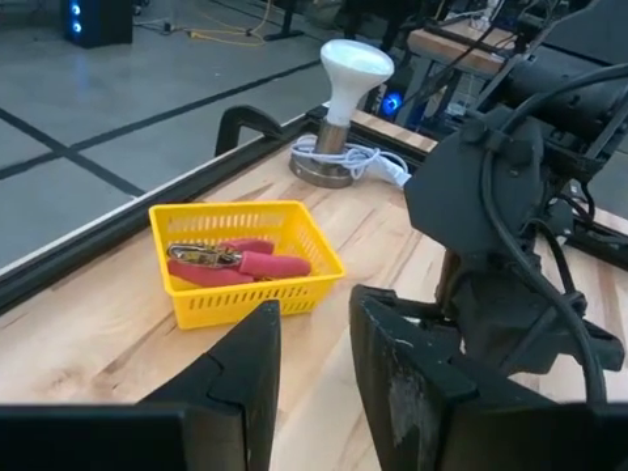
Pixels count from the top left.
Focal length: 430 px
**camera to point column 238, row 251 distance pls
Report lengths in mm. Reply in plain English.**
The camera sees point column 238, row 251 at a depth of 372 mm.

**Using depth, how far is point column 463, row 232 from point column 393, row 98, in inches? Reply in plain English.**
Point column 463, row 232 and point column 393, row 98 sit about 92 in from each other.

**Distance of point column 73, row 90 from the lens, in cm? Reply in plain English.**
Point column 73, row 90 is at a depth of 258 cm.

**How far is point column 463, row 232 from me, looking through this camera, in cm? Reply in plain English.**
From the lens, point column 463, row 232 is about 24 cm away.

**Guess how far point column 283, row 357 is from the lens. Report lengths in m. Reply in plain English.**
The range from the camera to point column 283, row 357 is 0.35 m.

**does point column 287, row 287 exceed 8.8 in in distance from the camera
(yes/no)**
yes

